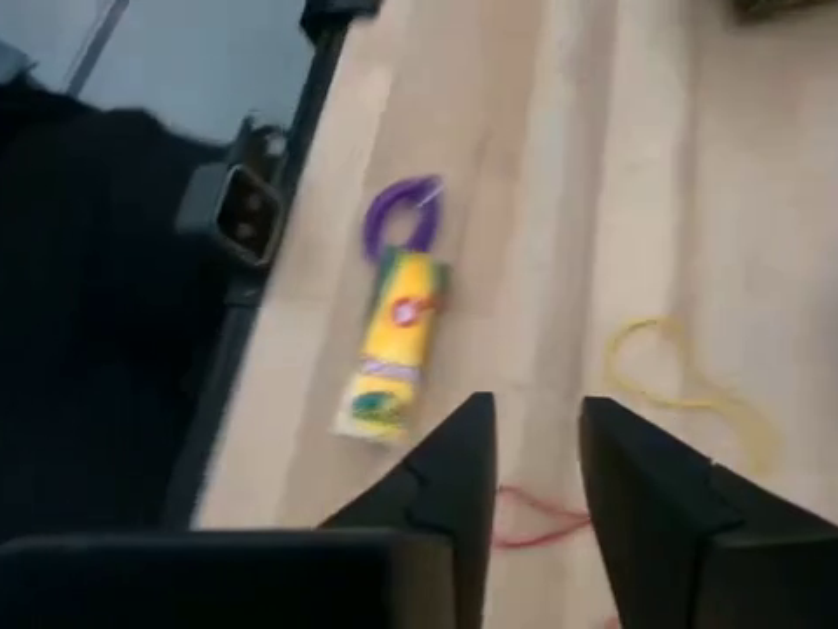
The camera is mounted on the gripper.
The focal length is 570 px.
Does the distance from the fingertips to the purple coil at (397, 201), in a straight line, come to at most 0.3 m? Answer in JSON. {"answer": true}
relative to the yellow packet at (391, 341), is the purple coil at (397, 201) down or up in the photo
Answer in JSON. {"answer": "up"}
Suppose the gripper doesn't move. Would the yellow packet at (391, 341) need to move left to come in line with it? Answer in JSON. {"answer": false}
